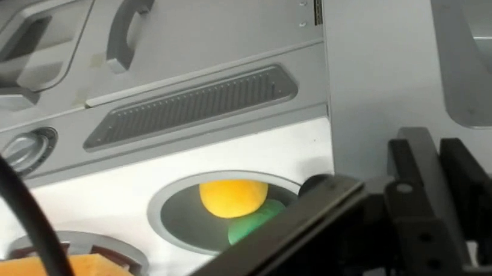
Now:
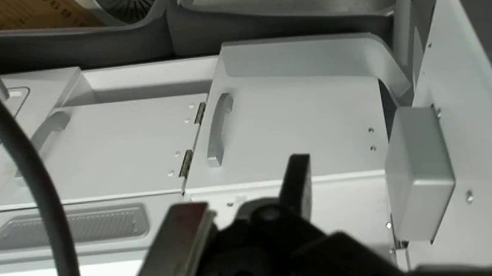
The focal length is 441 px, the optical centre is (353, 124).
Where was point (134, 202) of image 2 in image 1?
[266, 64]
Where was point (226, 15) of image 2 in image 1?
out of view
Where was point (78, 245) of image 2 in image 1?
[204, 123]
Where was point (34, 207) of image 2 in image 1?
[135, 93]
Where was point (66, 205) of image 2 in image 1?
[176, 84]
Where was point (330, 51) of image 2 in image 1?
out of view
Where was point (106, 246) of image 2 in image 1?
[243, 117]
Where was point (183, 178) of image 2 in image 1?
[320, 26]
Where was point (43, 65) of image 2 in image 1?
out of view
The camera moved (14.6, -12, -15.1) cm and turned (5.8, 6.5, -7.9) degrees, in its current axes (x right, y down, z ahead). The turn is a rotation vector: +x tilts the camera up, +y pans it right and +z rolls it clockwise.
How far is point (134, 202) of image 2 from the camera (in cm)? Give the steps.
Same point in image 1: (266, 64)
Lens distortion: small
Without the rotation = (266, 64) rotated by (-5.8, -6.5, 7.9) degrees = (220, 93)
Shift in y = 93 − 202 = -109 px
Pixels from centre = 93 − 124 = -31 px
Depth = (focal length × move down − pixels from centre × move ahead) / shift = (441 × (-12) − (-31) × (-15.1)) / (-109) = (-5292 − 468.1) / (-109) = -5760.1 / (-109) = 52.8 cm
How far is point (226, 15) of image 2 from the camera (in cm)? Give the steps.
Same point in image 1: out of view, so can't triangulate
Depth ≈ 73.3 cm
